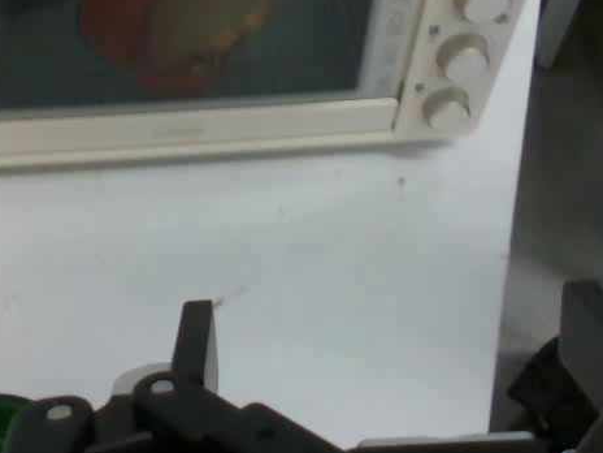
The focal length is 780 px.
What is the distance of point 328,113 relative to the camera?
0.707m

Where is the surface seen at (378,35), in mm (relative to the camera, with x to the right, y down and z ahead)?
(62, -153, 633)

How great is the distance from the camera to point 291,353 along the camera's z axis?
0.649 metres

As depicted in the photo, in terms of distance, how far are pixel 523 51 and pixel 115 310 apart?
20.12 inches

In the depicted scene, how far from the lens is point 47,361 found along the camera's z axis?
63.3 cm

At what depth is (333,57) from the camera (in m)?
0.649

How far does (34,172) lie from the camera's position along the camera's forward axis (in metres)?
0.737

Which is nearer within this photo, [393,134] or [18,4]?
[18,4]

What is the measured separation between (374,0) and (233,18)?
108mm

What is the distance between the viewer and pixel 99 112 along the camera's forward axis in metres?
0.673

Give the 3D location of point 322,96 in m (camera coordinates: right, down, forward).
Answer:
(0.019, -0.114, 0.691)

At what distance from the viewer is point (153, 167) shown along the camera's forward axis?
751 mm

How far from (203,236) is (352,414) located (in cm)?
20.9

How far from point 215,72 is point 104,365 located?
0.257 metres

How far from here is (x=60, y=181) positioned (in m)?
0.734

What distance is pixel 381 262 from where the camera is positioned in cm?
70.4

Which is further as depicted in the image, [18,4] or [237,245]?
[237,245]

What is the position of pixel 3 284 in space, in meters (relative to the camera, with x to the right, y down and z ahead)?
(-0.257, 0.050, 0.671)

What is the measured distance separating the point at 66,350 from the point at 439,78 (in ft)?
1.270

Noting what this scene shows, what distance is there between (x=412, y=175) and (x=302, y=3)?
233 millimetres

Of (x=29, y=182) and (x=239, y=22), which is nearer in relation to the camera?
(x=239, y=22)
